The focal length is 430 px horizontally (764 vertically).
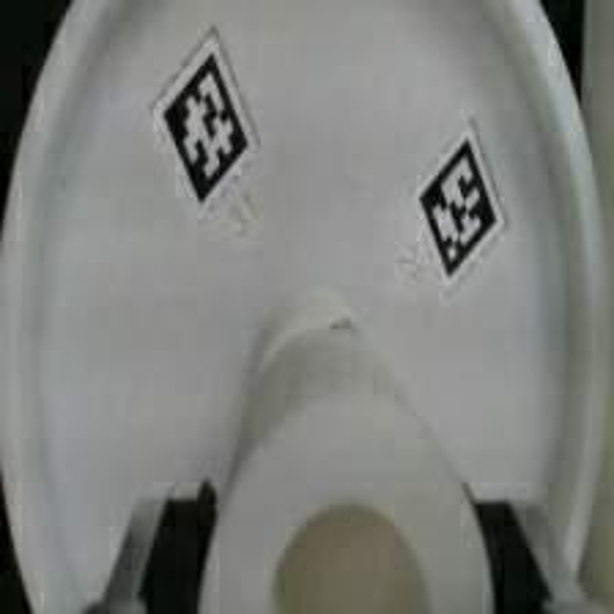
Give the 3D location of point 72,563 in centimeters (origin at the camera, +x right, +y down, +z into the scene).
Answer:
(-8.6, 5.3, 15.6)

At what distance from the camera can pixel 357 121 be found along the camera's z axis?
0.488ft

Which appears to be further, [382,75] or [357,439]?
[382,75]

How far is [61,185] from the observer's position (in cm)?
14.2

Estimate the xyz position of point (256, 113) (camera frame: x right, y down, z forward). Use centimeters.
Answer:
(-1.9, -3.6, 14.6)

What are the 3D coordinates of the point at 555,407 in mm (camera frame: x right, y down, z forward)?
(92, 22, 164)

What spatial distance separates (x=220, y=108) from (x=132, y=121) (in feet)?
0.094

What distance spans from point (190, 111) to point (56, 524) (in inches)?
3.70

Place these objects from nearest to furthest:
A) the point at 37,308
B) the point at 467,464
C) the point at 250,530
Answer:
the point at 250,530 → the point at 37,308 → the point at 467,464

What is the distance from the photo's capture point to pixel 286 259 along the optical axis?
0.499ft

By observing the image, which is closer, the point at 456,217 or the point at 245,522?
the point at 245,522

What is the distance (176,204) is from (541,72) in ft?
0.401

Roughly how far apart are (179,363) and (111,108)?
0.052 metres

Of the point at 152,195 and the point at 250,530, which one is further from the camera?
the point at 152,195

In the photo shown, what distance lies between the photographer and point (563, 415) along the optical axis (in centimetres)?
16.3

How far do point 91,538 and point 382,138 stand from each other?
0.131 m

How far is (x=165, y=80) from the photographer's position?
142 mm

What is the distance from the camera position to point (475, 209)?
15.5 cm

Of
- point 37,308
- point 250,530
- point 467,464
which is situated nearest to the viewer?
point 250,530

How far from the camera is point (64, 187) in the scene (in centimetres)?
14.2

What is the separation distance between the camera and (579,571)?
0.169 metres

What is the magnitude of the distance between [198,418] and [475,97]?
0.116 m

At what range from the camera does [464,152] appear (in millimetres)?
152
